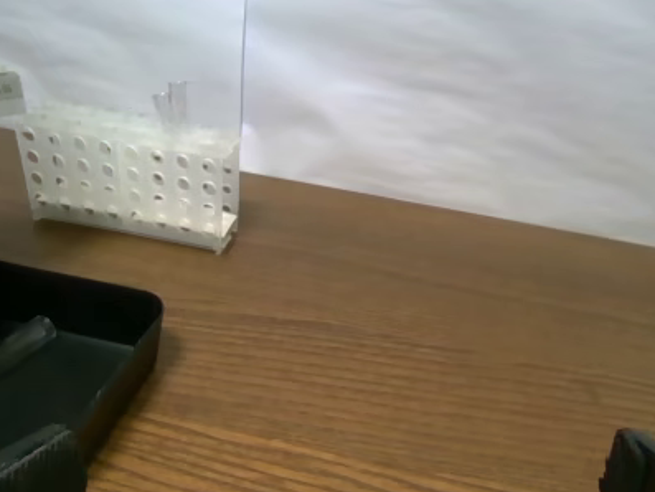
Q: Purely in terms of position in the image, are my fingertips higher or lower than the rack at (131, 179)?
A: lower
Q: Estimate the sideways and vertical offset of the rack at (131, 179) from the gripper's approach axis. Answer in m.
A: 0.190 meters left / 0.060 meters down
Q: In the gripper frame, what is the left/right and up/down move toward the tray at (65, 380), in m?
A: 0.176 meters left / 0.131 meters down
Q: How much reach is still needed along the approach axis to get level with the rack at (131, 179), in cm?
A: about 38.2 centimeters
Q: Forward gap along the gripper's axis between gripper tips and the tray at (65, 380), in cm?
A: about 19.2 centimeters
